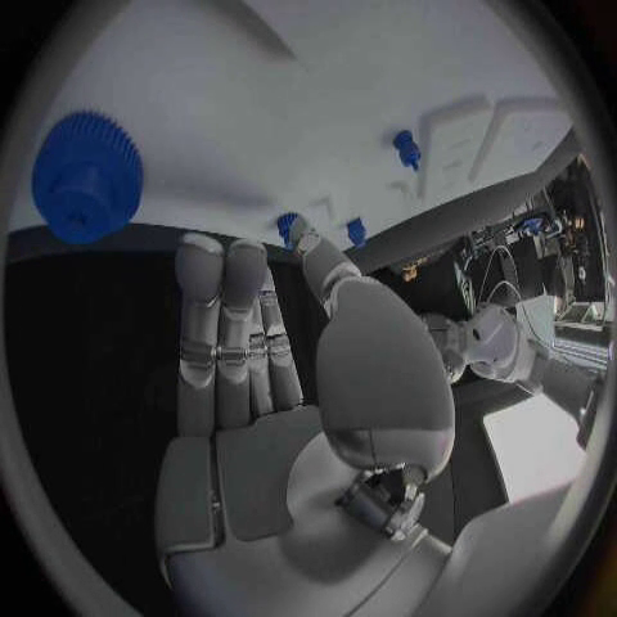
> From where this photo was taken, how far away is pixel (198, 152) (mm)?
61 millimeters
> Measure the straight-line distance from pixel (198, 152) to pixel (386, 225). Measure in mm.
234 millimeters
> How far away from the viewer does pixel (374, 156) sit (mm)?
95 millimeters
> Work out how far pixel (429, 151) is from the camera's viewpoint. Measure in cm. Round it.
8 centimeters
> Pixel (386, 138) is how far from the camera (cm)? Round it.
8 centimeters
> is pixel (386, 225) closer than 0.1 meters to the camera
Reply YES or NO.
NO
